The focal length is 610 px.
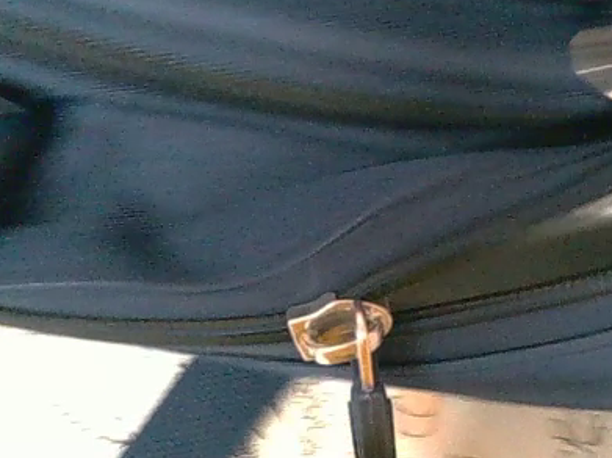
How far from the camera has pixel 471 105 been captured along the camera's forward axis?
0.488ft

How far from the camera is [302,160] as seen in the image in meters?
0.159

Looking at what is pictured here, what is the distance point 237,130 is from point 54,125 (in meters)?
0.050

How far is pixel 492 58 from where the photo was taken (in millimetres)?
147

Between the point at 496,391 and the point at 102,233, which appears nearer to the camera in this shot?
the point at 496,391

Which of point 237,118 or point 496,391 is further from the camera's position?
point 237,118

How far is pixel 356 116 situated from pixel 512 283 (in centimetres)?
5.6

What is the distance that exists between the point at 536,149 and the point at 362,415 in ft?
0.293

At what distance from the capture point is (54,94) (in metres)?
0.169

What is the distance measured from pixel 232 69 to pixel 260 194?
0.031 m

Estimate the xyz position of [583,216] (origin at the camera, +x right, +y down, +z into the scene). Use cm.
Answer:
(6.8, -0.3, 14.4)

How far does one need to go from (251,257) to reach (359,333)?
0.170 feet

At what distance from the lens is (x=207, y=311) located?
0.496 ft

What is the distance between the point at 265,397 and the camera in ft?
0.480

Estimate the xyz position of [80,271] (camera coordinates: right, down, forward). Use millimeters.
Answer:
(-55, 11, 158)

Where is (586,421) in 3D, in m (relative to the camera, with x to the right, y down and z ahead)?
(0.064, 0.044, 0.132)

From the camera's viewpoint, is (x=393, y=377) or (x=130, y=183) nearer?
(x=393, y=377)

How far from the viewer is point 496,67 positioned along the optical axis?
14.7 cm

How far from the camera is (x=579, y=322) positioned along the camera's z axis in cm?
13.6

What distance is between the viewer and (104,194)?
16.6cm

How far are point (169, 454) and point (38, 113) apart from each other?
95mm
